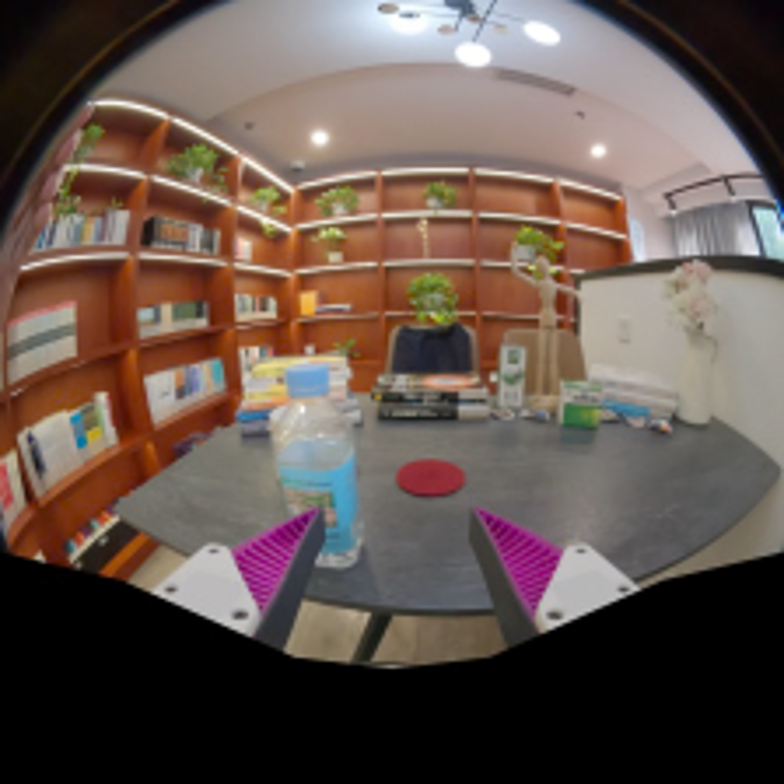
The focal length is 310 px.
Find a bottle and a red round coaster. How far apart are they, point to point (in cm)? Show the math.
Bottle: pixel (313, 439), depth ≈ 19.7 cm
Red round coaster: pixel (421, 477), depth ≈ 37.0 cm
Offset in the image plane ≈ 11.7 cm
Depth offset = 37.0 - 19.7 = 17.3 cm
Distance = √(offset in the image plane² + depth offset²) = √(11.7² + 17.3²) = 20.9 cm
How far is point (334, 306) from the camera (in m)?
2.55
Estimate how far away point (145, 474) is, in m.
1.09
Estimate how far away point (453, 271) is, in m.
2.40
